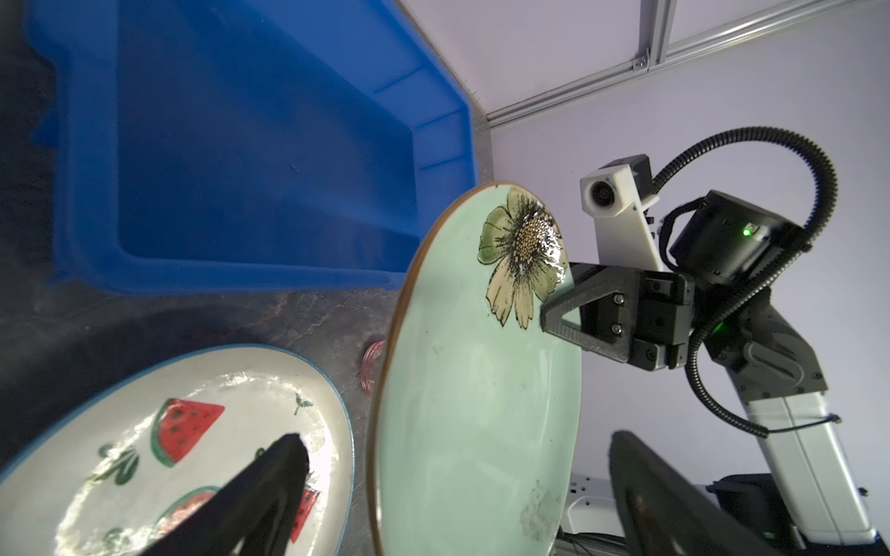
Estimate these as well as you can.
Input: Please find the distance between the watermelon-print plate at 140,456 and the gripper's fingertips. Give it in meters.
Output: The watermelon-print plate at 140,456 sits 0.18 meters from the gripper's fingertips.
Input: How far is the blue plastic bin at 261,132 displaced sideways from the gripper fingers? Give it in meters.
Output: Measured sideways from the fingers, the position of the blue plastic bin is 0.15 meters to the left.
Input: How far does the arm still need to advance before the fingertips are even with the blue plastic bin? Give it in meters.
Output: Depth-wise, along the approach, the blue plastic bin lies in front of the fingers by 0.22 meters.
Input: From what the wrist cam shows, up or down to be dead-on the blue plastic bin?
Output: Seen from the hand camera, aiming at the blue plastic bin calls for a shift up.
